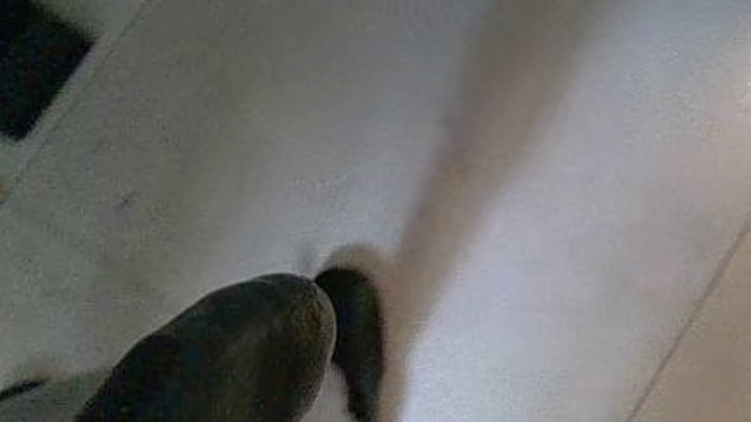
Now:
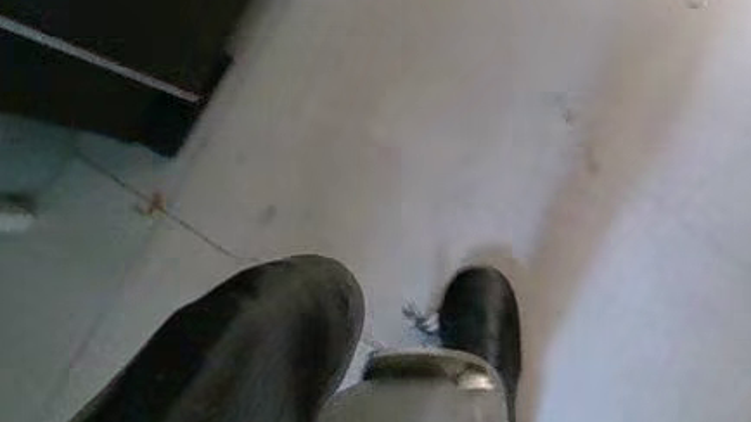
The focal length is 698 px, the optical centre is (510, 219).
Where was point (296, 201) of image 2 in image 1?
[157, 193]
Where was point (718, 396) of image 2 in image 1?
[579, 399]
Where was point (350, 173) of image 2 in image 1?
[216, 167]
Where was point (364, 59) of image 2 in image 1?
[236, 52]
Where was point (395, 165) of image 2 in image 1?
[264, 160]
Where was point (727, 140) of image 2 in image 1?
[594, 151]
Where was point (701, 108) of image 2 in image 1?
[570, 119]
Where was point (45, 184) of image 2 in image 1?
out of view
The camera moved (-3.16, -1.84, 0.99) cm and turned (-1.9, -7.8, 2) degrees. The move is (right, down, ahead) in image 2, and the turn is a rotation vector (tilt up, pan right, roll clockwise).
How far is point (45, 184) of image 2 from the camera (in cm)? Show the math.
In image 1: out of view, so can't triangulate
Estimated depth ≈ 67.3 cm
